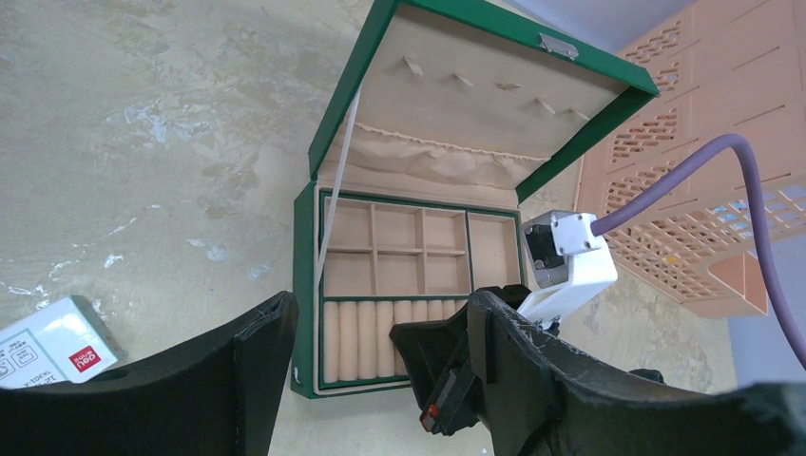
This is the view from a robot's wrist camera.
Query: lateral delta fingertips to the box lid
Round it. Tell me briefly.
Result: About 3 inches to the right.
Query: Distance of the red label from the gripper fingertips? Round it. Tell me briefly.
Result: About 9 inches from the red label.
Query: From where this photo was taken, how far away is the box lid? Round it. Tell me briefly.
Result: Roughly 12 inches from the viewpoint.
